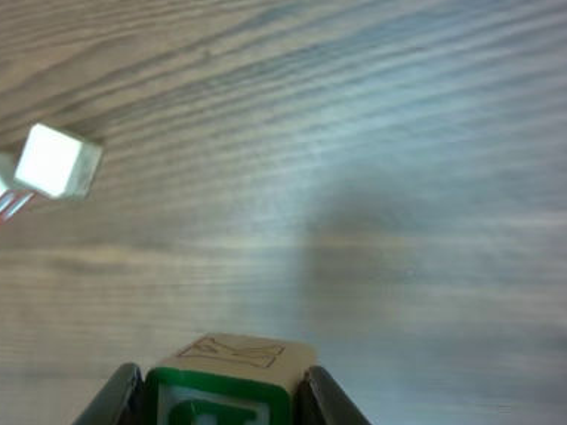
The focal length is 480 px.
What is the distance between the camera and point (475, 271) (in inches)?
9.64

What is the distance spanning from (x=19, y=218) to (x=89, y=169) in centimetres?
6.2

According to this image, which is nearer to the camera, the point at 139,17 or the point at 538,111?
the point at 538,111

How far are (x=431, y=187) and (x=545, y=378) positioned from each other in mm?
104

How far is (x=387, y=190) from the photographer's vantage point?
0.818 feet

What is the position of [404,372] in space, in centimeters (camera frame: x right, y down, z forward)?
(6.0, 8.1, 25.1)

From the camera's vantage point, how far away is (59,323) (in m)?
0.28

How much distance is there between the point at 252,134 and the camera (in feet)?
0.85

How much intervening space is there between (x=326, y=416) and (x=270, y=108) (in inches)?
7.96

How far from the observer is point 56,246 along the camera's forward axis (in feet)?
0.91

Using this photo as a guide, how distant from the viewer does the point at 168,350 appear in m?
0.27

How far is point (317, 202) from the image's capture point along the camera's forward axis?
0.25 m

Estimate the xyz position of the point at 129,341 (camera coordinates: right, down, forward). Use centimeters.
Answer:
(-9.0, 7.5, 27.1)

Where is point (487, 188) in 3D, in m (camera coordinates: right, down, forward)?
(0.096, -0.011, 0.243)

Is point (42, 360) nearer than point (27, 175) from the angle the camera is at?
No

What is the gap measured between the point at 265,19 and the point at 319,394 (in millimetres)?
220

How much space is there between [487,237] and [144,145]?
18.5 centimetres

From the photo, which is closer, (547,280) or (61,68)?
(547,280)

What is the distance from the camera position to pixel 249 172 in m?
0.26

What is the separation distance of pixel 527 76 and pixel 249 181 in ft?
0.46

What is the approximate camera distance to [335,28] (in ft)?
0.82
